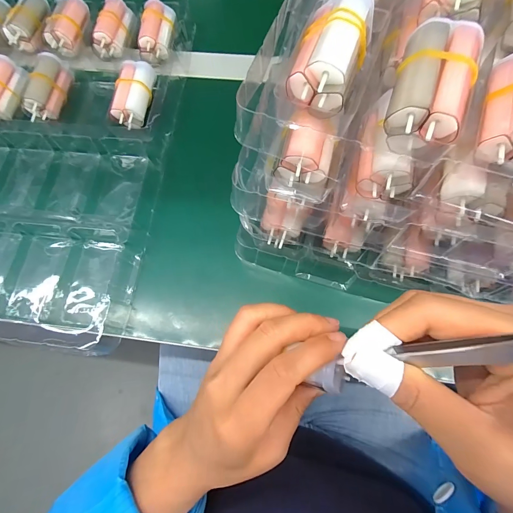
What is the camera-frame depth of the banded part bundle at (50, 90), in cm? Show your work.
Edge pixels: (55, 55), (32, 121)
Physical span across the view ≈ 7.4 cm
Apparent span = √((55 − 32)² + (121 − 55)²) = 70 px
Focal length ≈ 290 px
Depth = focal length × physical span ÷ apparent span = 290 × 7.4 ÷ 70 = 30.7 cm
